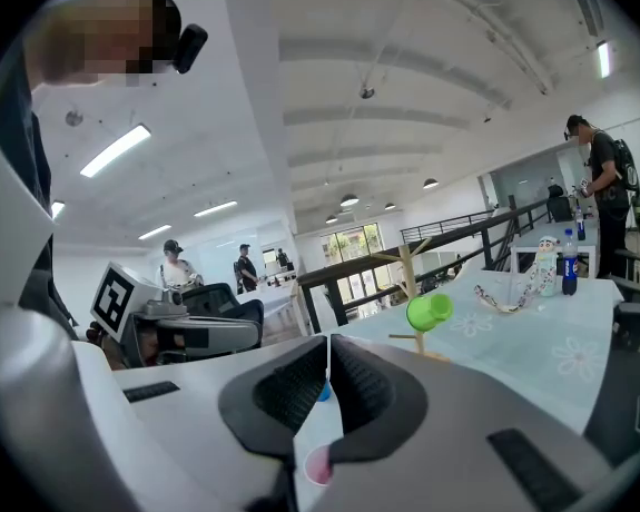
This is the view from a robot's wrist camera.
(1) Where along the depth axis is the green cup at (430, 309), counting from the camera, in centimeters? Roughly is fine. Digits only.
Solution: 25
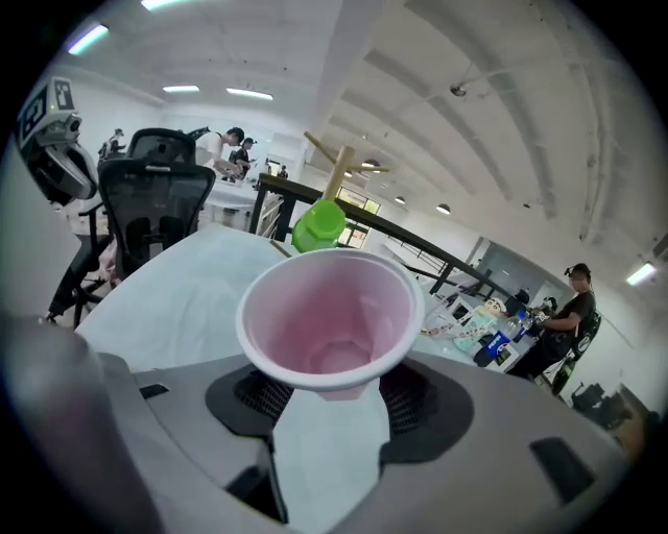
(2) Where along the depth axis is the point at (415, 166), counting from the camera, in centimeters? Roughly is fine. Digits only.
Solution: 465
